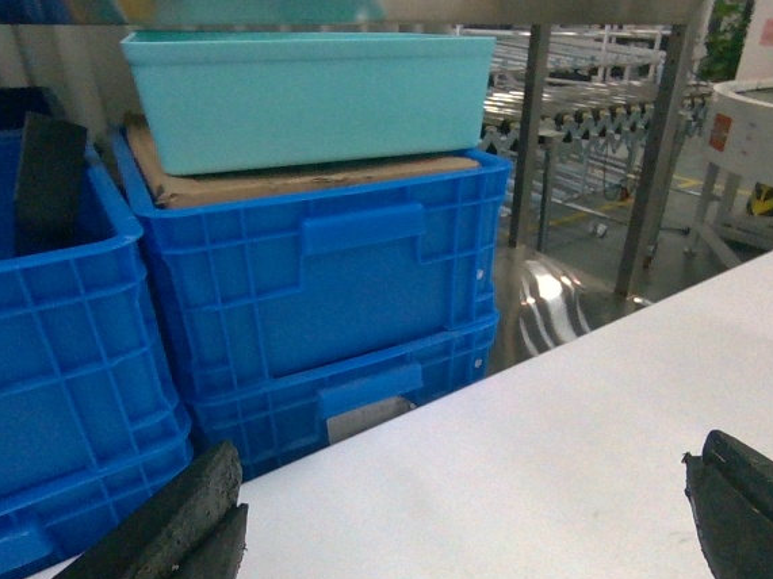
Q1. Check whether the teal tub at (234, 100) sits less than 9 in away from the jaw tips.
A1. nope

